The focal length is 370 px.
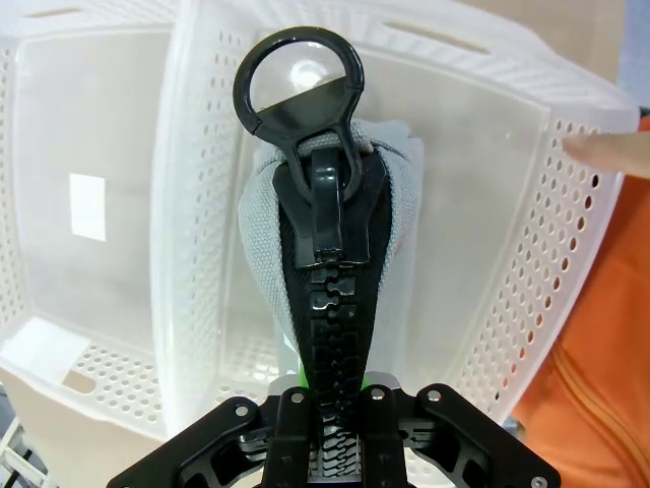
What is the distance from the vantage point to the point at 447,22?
12.4 cm

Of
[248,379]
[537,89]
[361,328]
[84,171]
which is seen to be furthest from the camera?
[248,379]

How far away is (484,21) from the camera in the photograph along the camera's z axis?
0.117 meters

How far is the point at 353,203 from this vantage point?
0.117m

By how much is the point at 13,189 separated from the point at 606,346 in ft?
1.581

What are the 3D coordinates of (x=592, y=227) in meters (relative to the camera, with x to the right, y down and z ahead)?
(0.136, -0.012, 0.157)

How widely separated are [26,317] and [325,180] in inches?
13.76

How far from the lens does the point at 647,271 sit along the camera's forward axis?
6.99 inches

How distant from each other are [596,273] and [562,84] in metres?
0.146

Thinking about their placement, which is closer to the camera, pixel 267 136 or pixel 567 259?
pixel 267 136

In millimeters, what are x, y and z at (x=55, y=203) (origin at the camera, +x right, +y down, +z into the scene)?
(-220, -38, 237)

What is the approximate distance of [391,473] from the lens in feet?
0.237

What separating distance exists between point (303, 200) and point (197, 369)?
0.586ft

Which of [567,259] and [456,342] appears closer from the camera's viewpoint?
[567,259]

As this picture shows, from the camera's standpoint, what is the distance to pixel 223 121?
0.188 m

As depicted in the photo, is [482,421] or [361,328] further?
[361,328]

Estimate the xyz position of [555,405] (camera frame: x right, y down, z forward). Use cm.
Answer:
(17.3, 11.8, 22.8)

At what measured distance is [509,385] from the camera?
0.671 ft

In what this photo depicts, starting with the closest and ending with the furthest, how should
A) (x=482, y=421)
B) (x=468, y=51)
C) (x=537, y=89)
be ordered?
(x=482, y=421) < (x=468, y=51) < (x=537, y=89)

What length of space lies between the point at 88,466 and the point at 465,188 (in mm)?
592

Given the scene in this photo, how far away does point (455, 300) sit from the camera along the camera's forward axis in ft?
0.815

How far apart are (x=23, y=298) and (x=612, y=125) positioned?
1.548 feet

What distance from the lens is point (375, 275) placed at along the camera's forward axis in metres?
0.114
